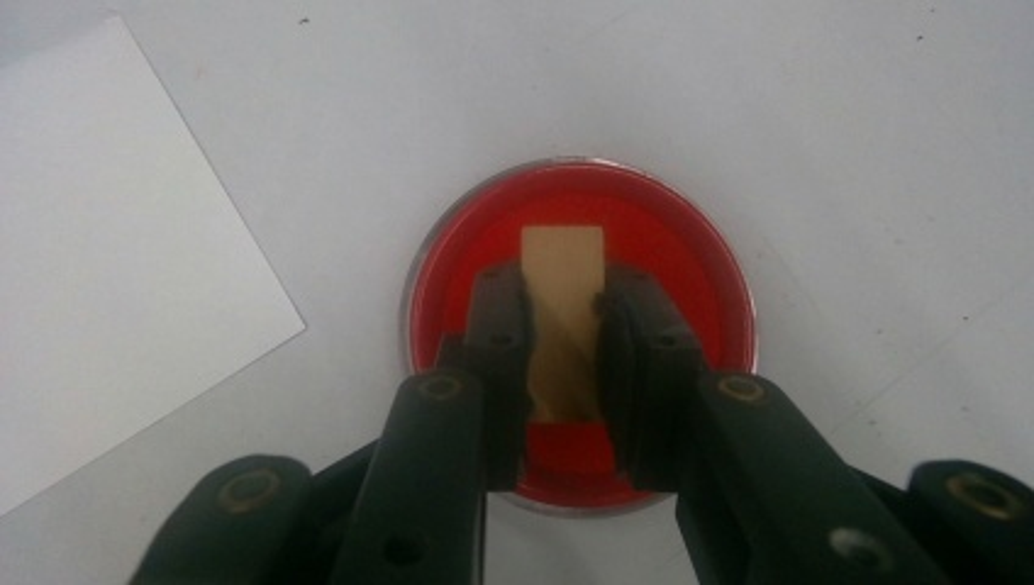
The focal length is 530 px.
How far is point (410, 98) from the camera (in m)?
0.138
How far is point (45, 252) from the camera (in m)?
0.127
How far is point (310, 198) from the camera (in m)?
0.132
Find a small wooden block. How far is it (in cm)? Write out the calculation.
Pixel: (562, 249)
Edges: (563, 227), (563, 420)
Span in pixels = 420 − 227 = 193 px
Real span ≈ 3.4 cm
Depth = focal length × real span ÷ span in pixels = 530 × 3.4 ÷ 193 = 9.3 cm
